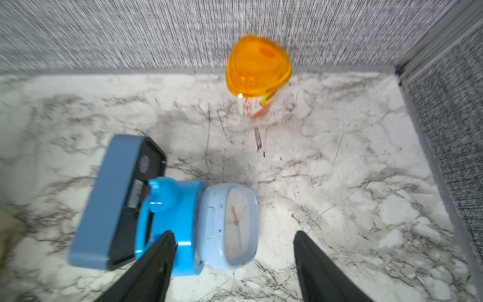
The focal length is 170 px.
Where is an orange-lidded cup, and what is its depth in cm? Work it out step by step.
Position in the image: (257, 68)
Endpoints: (238, 97), (275, 43)
Apparent span = √((275 − 238)² + (97 − 43)²) = 65 px
Actual span ≈ 9.5 cm
Distance = focal length × actual span / apparent span = 170 × 9.5 / 65 = 24.8 cm
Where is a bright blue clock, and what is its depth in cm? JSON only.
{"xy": [172, 206], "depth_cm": 18.1}
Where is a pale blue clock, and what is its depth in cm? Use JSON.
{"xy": [227, 222], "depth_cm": 19.8}
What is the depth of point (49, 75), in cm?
39.7
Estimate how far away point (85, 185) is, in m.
0.302
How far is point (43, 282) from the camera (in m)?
0.251
